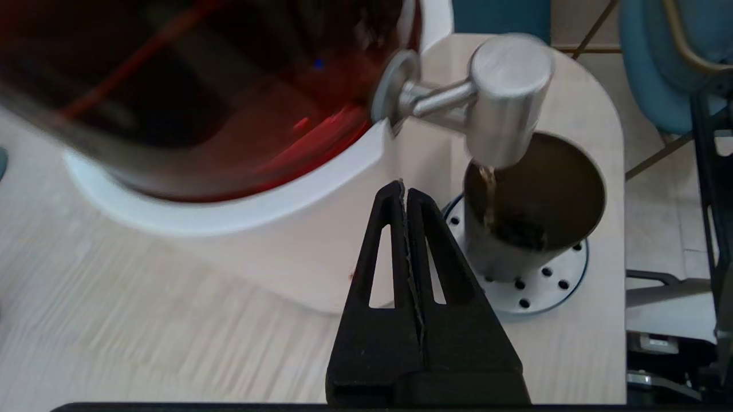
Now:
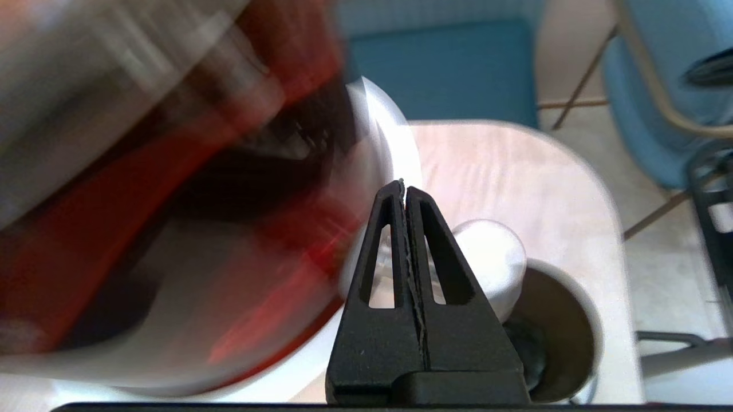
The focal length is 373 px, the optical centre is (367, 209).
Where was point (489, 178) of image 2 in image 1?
hidden
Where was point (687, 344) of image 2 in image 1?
[661, 283]
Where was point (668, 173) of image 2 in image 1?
[670, 117]
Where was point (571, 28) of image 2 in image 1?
out of view
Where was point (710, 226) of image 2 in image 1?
[712, 150]
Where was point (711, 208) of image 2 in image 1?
[716, 132]
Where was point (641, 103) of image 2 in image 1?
[655, 42]
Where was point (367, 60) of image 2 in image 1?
out of view
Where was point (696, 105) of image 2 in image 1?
[713, 40]
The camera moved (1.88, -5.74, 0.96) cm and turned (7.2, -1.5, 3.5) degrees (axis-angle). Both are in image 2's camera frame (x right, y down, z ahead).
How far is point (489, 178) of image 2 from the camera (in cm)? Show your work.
Same point in image 1: hidden, so can't triangulate
Estimated depth: about 45.5 cm
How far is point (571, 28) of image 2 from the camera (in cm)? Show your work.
Same point in image 1: out of view, so can't triangulate
Estimated depth: about 98.7 cm
